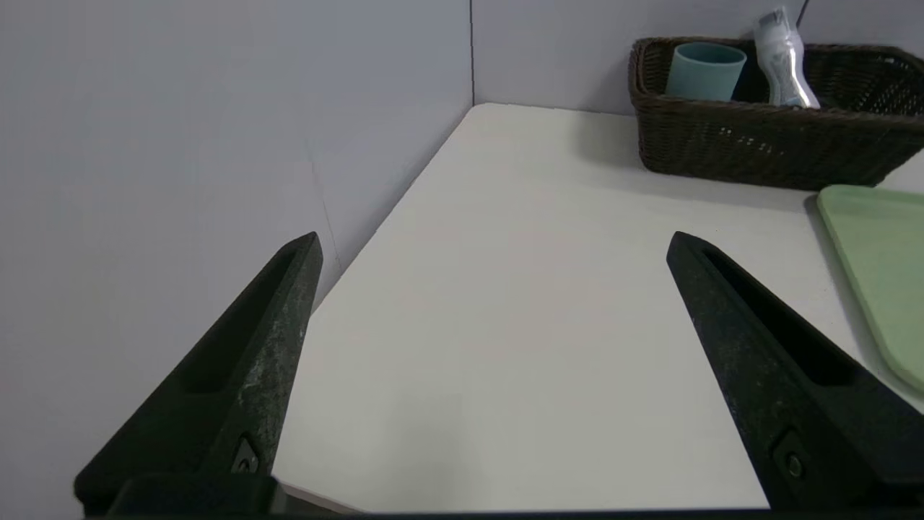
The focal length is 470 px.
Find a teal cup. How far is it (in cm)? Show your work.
Pixel: (707, 76)
Endpoints: (670, 65), (737, 78)
Size in the image = √((737 - 670)² + (78 - 65)²) = 68 px
Physical size ≈ 7.1 cm
Distance from the camera = focal length × physical size / size in the image = 470 × 7.1 / 68 = 49.1 cm
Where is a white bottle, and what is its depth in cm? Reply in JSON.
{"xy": [781, 49], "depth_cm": 52.1}
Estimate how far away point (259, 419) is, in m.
0.08
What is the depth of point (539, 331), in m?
0.37
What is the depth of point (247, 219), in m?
0.32
